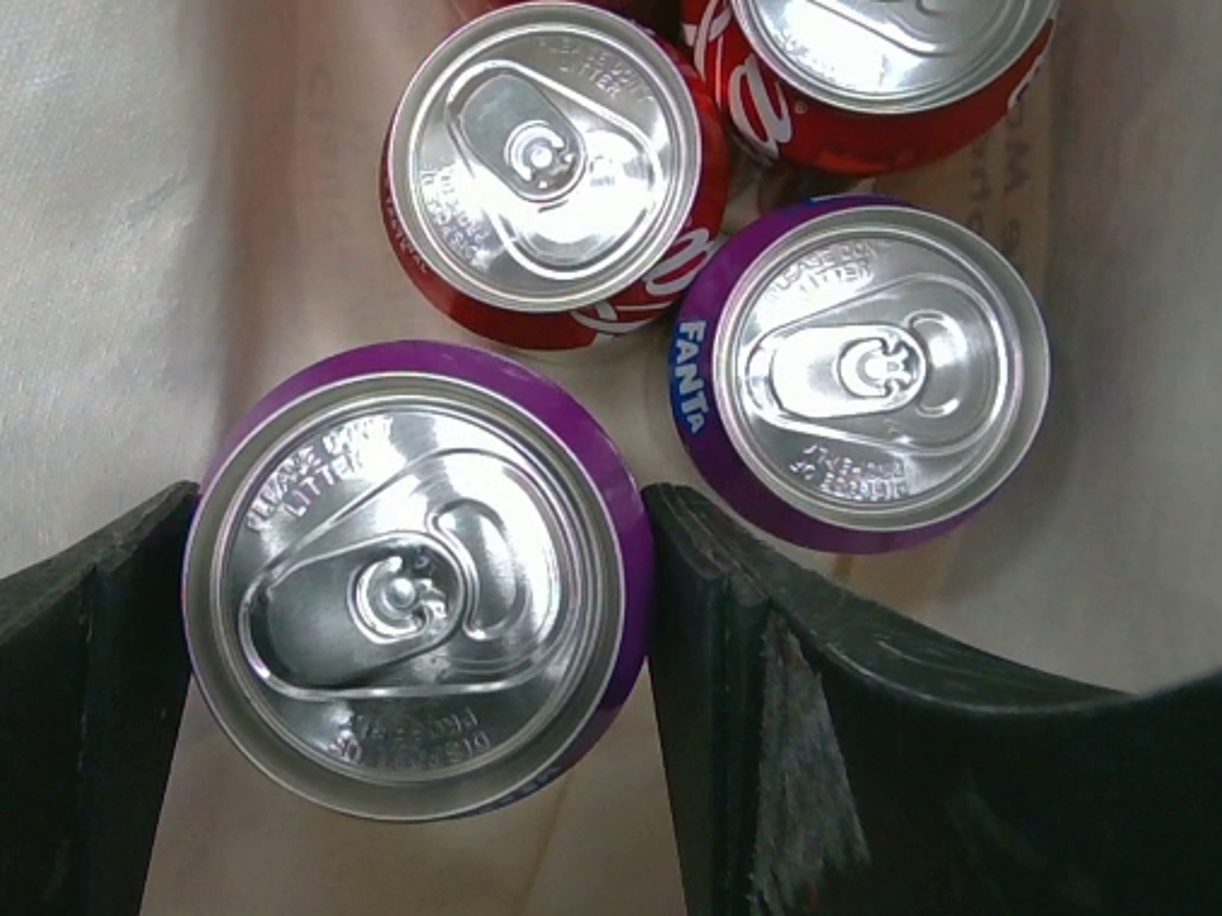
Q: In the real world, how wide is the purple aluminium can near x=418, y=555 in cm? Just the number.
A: 5.9
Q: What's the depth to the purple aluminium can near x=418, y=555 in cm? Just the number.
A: 11.7
